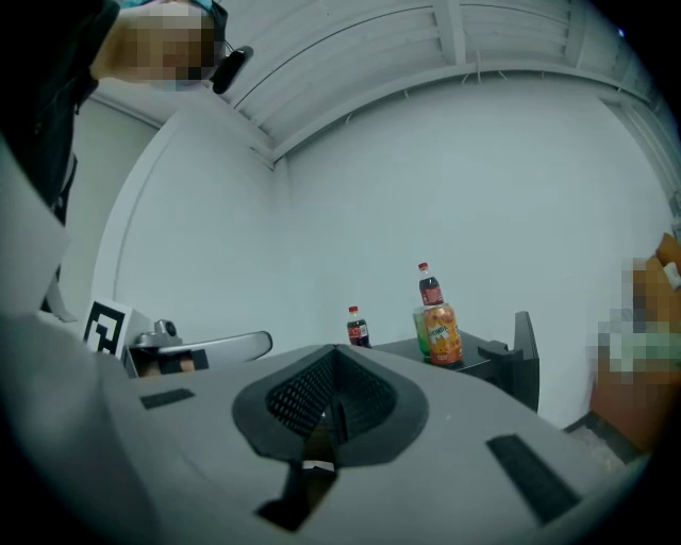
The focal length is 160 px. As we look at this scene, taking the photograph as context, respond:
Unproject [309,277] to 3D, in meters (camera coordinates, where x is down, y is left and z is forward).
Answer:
(0.061, 0.200, 1.082)

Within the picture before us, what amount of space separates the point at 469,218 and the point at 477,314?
47.7 centimetres

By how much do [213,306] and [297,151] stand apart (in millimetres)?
1593

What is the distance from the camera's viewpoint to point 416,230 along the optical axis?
2.623 ft

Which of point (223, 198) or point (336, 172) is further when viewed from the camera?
point (336, 172)

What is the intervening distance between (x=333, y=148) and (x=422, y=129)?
72.8 cm

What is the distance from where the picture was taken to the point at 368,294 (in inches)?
34.34

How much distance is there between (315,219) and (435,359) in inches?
42.77

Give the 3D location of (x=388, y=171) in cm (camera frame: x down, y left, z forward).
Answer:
(-62.2, -32.5, 92.3)

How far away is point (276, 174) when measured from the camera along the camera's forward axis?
1414mm

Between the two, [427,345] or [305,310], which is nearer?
[427,345]

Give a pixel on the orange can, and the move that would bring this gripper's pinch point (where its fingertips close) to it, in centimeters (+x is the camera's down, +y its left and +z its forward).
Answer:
[444, 334], offset (7.1, -20.4, 15.0)

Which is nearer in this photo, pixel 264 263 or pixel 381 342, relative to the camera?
pixel 381 342

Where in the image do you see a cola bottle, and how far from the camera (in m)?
(356, 328), 0.460 m

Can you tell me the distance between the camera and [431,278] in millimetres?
456

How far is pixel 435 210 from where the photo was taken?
0.762 m

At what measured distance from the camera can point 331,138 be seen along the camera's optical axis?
4.043 ft

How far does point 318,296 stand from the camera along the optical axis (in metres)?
1.023

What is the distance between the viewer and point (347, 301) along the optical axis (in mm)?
923
